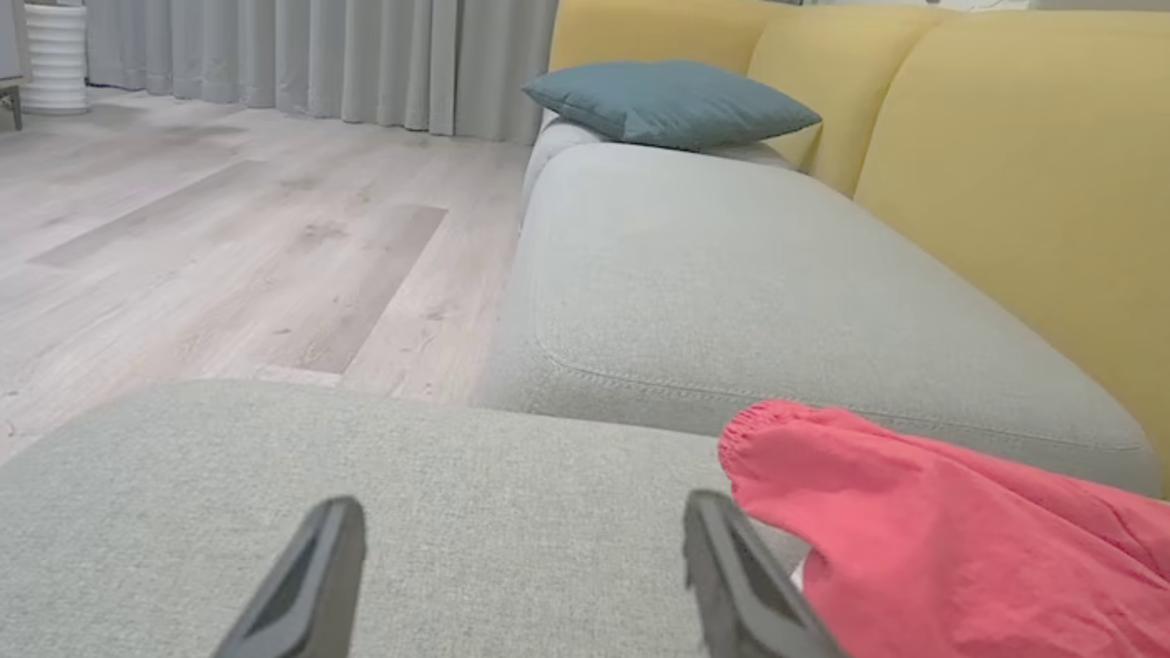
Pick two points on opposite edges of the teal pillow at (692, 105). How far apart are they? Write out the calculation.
Physical size ≈ 55.6 cm
Edge pixels: (542, 105), (803, 105)
Size in the image = 803 - 542 = 261 px
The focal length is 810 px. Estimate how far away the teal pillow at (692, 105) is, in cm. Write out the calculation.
Depth = focal length · physical size / size in the image = 810 · 55.6 / 261 = 172.6 cm
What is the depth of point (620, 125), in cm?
159.6
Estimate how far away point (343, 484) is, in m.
0.38
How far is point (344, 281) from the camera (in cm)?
172.4
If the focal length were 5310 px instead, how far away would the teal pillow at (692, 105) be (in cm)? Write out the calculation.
Depth = focal length · physical size / size in the image = 5310 · 55.6 / 261 = 1131.2 cm
